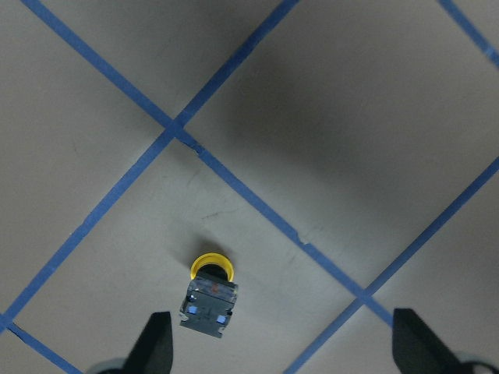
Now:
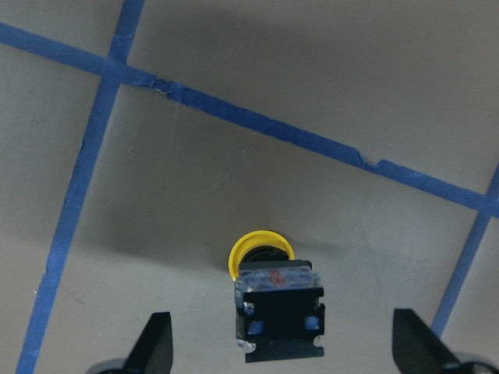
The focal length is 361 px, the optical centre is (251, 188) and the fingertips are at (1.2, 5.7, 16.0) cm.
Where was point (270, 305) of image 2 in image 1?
[204, 301]
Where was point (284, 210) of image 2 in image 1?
[238, 249]
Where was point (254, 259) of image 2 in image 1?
[207, 272]
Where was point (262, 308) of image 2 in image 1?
[199, 301]
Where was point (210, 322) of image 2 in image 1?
[167, 295]
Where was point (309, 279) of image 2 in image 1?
[231, 296]
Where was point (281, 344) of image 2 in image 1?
[201, 323]
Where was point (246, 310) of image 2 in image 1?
[191, 299]
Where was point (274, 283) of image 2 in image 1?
[211, 291]
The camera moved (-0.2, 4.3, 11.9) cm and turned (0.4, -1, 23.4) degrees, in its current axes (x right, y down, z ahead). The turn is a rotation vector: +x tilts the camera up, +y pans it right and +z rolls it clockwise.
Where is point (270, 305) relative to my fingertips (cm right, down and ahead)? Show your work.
Same point in image 1: (204, 301)
Lens distortion: small, but the point shifts too little to triangulate reliably
Depth: about 14.4 cm
Right of the camera = (x - centre x) * depth / focal length = (270 - 251) * 14.4 / 361 = 0.8 cm
Down from the camera = (y - centre y) * depth / focal length = (305 - 188) * 14.4 / 361 = 4.7 cm
From the fingertips = (right, down, depth) - fingertips = (0.8, 4.7, 14.4) - (1.2, 5.7, 16.0) = (-0.4, -1.0, -1.6) cm
Between the fingers? maybe
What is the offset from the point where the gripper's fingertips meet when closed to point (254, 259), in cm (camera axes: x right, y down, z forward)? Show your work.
Same point in image 1: (207, 272)
Lens distortion: small, but the point shifts too little to triangulate reliably
Depth: about 19.2 cm
Right of the camera = (x - centre x) * depth / focal length = (254 - 251) * 19.2 / 361 = 0.2 cm
Down from the camera = (y - centre y) * depth / focal length = (259 - 188) * 19.2 / 361 = 3.8 cm
From the fingertips = (right, down, depth) - fingertips = (0.2, 3.8, 19.2) - (1.2, 5.7, 16.0) = (-1.0, -1.9, 3.2) cm
Between the fingers? no
